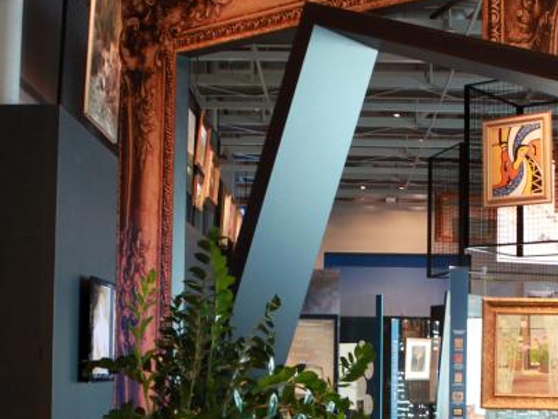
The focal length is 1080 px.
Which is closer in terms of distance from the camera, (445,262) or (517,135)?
(517,135)

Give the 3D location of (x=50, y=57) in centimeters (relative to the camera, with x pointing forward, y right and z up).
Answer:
(984, -200, 133)

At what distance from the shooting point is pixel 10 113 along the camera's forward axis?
766 cm

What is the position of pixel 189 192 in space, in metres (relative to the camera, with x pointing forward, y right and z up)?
(14.03, -1.13, 0.21)

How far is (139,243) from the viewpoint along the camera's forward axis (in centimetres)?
622

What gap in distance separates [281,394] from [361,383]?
14.5m

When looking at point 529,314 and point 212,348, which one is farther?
point 529,314

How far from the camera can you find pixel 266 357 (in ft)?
15.5

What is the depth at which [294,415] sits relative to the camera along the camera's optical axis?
4.69 meters

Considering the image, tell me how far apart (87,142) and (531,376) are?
4.21 m

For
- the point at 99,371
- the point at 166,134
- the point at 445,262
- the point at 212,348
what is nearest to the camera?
the point at 212,348

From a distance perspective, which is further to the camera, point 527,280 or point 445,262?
point 445,262

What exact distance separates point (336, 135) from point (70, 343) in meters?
3.44

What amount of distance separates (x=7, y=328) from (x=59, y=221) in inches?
31.8

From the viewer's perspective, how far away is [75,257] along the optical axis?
26.0ft

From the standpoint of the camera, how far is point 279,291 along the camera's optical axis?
5087 mm

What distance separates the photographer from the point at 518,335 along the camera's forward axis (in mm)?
9313

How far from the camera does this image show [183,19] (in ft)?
20.9

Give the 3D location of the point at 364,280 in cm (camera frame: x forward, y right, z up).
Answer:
(2767, 220, -183)

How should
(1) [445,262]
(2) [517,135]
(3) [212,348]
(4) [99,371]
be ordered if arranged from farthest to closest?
(1) [445,262], (2) [517,135], (4) [99,371], (3) [212,348]

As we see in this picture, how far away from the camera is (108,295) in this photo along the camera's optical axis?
851cm

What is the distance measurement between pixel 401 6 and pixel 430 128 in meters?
14.7

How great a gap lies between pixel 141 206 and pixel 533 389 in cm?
440
